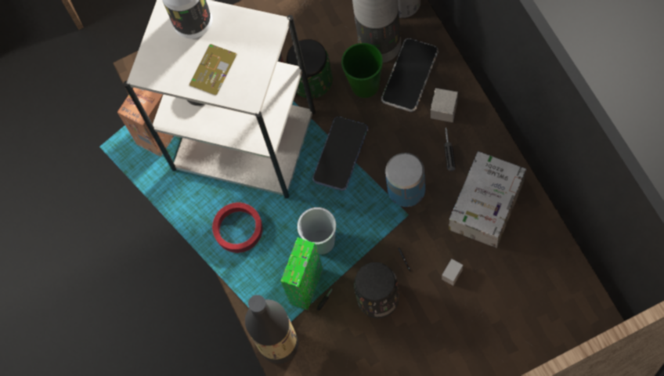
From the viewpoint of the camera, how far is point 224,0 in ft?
11.215

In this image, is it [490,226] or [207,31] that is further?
[490,226]

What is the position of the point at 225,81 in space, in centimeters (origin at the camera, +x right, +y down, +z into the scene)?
(-18.3, -18.4, 216.6)

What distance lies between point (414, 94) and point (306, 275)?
480mm

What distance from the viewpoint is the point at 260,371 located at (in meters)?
3.053

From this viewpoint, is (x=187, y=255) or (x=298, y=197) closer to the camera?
(x=298, y=197)

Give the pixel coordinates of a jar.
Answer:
(313,67)

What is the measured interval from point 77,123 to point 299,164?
1.000 meters

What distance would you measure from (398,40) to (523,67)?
1.113 ft

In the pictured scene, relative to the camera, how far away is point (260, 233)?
8.138 ft

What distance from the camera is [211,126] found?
2.357 meters

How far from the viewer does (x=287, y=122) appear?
256.3cm

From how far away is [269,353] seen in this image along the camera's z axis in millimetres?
2324

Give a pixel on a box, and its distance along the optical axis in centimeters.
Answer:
(487, 199), 241.4 centimeters

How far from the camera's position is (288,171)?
8.286 feet

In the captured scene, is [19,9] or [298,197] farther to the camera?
[19,9]

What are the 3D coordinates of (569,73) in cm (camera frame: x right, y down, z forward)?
(39.5, -19.1, 209.4)

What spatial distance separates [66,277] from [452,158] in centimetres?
116.7

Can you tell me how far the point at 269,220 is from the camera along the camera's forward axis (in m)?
2.506
